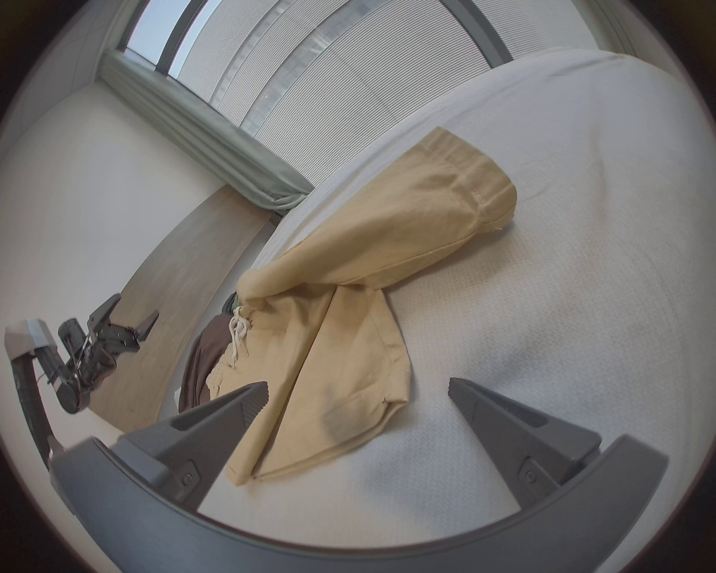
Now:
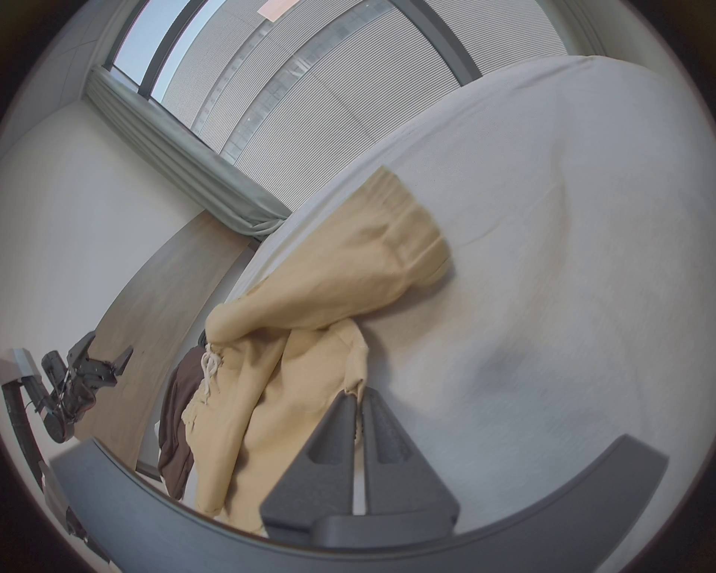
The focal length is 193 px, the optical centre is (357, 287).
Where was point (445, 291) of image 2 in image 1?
[510, 237]
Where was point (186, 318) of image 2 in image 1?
[207, 289]
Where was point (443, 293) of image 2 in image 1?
[509, 239]
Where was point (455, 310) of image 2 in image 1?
[522, 251]
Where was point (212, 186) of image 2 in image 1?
[234, 160]
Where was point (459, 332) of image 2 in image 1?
[528, 268]
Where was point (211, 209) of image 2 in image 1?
[232, 183]
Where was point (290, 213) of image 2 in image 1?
[312, 188]
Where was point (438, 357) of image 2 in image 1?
[512, 289]
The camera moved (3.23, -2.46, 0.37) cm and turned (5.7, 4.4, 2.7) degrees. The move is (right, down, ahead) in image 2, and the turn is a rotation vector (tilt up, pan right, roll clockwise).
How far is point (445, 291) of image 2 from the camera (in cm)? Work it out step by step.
Match in image 1: (510, 237)
Lens distortion: too large to triangulate
Estimated depth: about 9.4 cm
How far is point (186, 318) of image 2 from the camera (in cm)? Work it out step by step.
Match in image 1: (207, 289)
Lens distortion: too large to triangulate
Estimated depth: about 73.9 cm
